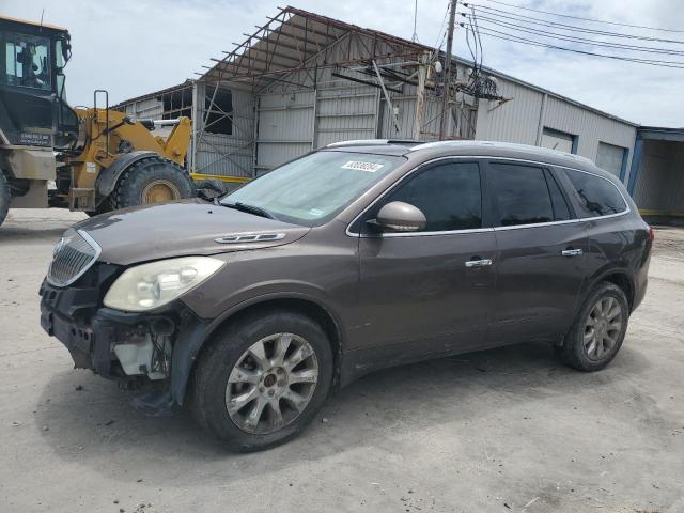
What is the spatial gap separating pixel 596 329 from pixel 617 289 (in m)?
0.39

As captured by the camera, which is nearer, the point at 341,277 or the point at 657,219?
the point at 341,277

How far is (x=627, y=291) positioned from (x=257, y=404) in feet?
11.6

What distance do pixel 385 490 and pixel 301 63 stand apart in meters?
19.9

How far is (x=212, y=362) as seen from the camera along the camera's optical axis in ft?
9.17

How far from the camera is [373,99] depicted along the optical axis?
19109mm

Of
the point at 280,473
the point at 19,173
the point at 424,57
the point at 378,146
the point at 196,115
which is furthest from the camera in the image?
the point at 196,115

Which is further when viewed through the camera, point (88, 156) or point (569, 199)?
point (88, 156)

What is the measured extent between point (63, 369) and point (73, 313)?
1.37 m

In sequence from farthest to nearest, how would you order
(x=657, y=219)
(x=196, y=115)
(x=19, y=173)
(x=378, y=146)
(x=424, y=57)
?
(x=657, y=219), (x=196, y=115), (x=424, y=57), (x=19, y=173), (x=378, y=146)

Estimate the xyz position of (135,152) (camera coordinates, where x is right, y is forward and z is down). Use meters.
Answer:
(-3.99, 10.53, -2.01)

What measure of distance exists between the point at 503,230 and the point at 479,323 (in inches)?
26.7

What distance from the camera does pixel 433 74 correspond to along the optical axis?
53.2 feet

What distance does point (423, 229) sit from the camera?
138 inches

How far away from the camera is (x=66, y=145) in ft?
32.7

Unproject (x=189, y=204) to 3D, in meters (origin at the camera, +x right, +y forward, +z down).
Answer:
(-1.05, 3.75, -0.36)

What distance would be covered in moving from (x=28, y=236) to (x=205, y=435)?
27.7 ft

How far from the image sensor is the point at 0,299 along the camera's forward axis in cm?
551

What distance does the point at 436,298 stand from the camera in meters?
3.52

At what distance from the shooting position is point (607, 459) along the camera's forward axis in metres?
3.24

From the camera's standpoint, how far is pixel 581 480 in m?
3.00

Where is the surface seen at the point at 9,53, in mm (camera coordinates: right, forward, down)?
(-5464, 8953, -3324)

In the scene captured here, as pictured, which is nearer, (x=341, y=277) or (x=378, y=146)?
(x=341, y=277)
